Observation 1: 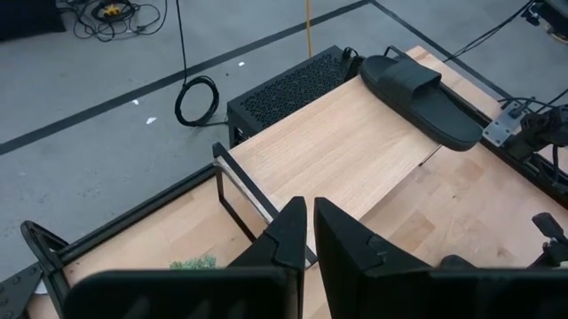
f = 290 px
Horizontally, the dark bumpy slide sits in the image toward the right.
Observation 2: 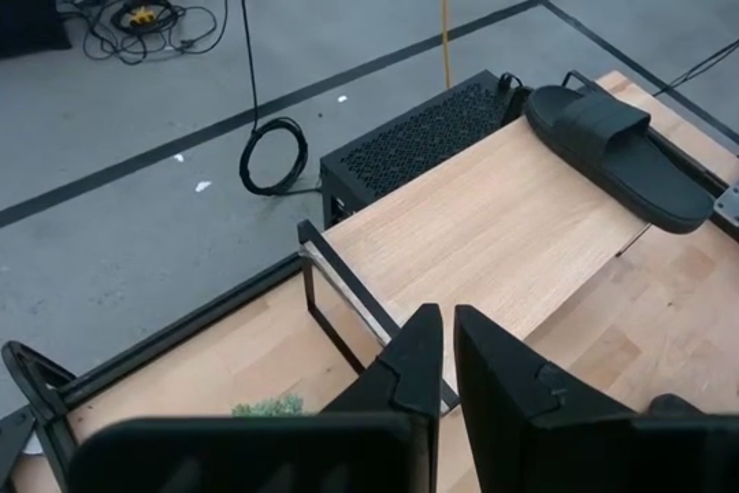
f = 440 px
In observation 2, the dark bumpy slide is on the right.
